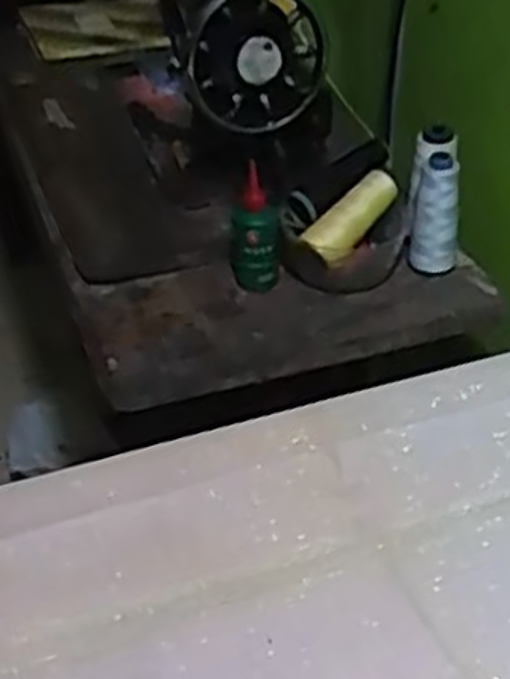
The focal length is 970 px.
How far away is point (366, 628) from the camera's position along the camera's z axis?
0.624 meters

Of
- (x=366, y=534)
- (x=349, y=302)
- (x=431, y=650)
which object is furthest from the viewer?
(x=349, y=302)

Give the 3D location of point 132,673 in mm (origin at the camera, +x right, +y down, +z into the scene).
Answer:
(-79, 213, 604)

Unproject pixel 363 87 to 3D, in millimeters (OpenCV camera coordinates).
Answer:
(117, -263, 1074)

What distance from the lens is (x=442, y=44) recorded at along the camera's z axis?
983mm

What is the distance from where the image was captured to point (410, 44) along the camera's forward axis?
100.6cm

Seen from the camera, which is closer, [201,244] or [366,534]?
[366,534]

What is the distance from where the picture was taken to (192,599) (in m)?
0.650

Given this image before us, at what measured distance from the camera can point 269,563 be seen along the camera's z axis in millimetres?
670

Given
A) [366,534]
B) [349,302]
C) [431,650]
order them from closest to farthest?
[431,650]
[366,534]
[349,302]

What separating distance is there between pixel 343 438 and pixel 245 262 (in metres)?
0.232

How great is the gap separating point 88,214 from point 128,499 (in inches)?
19.53

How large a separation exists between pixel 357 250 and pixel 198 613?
0.397 metres

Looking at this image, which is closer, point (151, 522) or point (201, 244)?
point (151, 522)

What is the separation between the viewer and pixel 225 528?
69.7 centimetres

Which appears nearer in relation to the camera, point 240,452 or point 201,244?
point 240,452

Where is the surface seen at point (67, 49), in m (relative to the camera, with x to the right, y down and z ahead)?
(-0.238, -0.367, 1.354)

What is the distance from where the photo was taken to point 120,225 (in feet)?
3.633

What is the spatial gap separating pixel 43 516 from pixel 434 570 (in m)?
0.286

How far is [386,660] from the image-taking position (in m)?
0.604

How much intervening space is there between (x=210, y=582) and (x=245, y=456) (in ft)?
0.389

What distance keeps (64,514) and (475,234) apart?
19.12 inches

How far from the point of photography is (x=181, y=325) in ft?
2.930
